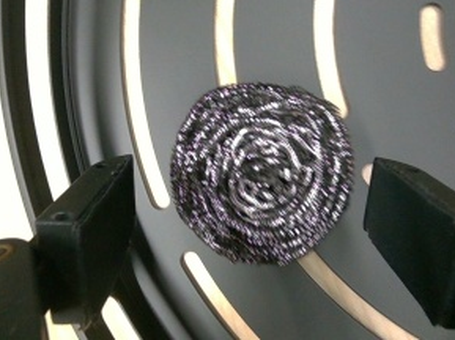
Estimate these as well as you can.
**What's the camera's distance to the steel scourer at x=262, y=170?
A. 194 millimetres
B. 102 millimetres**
B

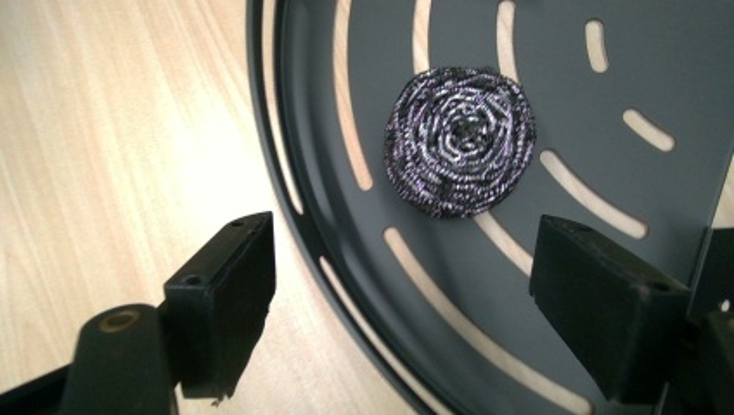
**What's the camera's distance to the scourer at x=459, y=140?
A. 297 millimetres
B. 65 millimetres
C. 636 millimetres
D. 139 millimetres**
D

